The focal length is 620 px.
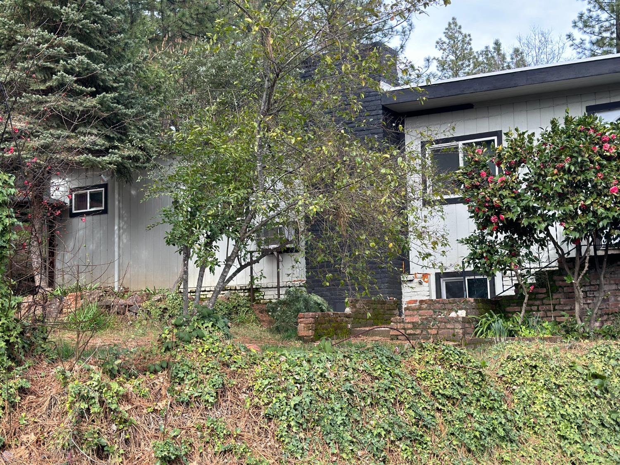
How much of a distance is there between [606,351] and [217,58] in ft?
31.6

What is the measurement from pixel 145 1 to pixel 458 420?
698 inches

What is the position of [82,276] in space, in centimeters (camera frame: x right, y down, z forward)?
(-440, 86, 1207)

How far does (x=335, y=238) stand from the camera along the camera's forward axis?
27.8 feet

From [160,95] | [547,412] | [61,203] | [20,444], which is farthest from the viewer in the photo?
[160,95]

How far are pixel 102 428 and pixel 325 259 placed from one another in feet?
15.2

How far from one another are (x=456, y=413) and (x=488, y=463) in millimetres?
481

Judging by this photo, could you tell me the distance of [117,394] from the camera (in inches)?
182

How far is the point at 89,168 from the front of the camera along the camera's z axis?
1369 centimetres

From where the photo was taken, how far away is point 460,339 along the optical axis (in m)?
8.11

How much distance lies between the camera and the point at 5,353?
15.4 ft

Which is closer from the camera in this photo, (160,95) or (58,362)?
(58,362)

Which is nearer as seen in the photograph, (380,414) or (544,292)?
(380,414)

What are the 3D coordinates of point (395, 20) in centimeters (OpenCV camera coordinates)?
(101, -251, 738)

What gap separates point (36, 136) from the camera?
11.4 meters

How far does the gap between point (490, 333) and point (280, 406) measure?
4.61 m

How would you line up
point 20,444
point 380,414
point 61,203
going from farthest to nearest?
point 61,203, point 380,414, point 20,444

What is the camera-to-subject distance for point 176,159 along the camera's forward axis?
1238 cm

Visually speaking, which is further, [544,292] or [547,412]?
[544,292]

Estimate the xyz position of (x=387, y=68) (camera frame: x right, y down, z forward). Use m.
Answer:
(0.97, -2.05, 7.80)

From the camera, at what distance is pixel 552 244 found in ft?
34.7

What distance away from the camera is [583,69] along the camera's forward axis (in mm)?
10695

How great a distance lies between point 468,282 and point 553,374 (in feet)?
17.9
